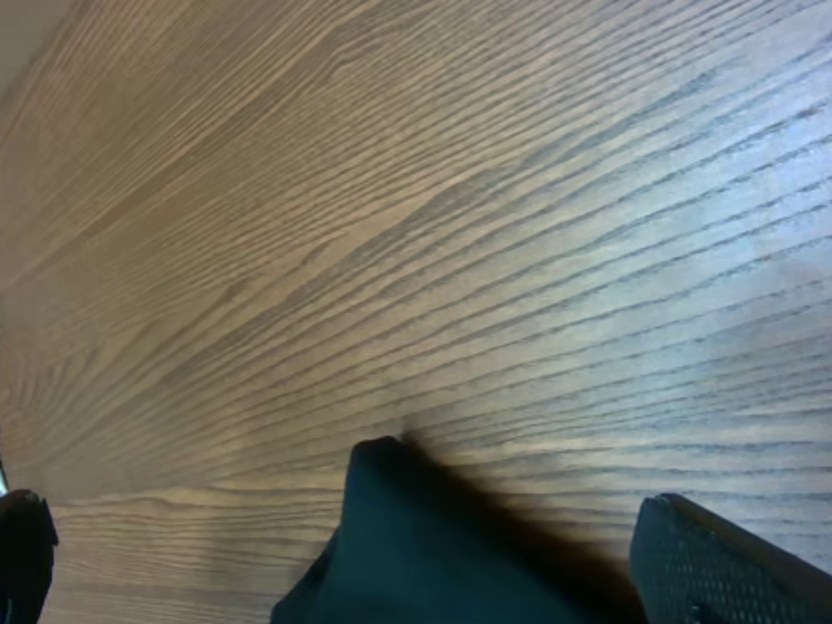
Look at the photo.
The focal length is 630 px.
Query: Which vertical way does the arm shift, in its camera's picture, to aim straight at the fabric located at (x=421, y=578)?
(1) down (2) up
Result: (1) down
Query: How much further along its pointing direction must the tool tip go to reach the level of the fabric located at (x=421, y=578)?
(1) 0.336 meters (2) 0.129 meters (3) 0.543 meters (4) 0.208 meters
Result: (2) 0.129 meters
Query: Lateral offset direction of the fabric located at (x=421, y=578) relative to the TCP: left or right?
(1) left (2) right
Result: (2) right
